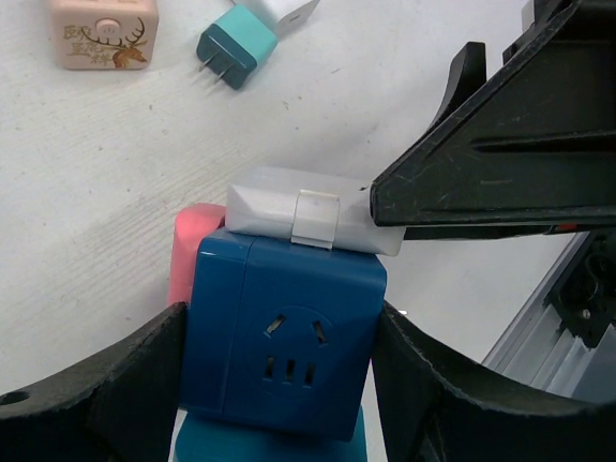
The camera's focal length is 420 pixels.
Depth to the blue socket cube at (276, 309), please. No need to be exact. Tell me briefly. 13 cm, roughly.
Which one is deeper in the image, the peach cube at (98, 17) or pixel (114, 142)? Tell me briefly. pixel (114, 142)
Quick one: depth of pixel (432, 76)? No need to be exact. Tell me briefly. Approximately 41 cm.
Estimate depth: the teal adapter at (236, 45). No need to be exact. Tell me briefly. Estimated at 29 cm.
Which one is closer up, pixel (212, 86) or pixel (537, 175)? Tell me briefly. Pixel (537, 175), it seems.
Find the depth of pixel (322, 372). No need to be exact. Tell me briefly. Depth: 13 cm.
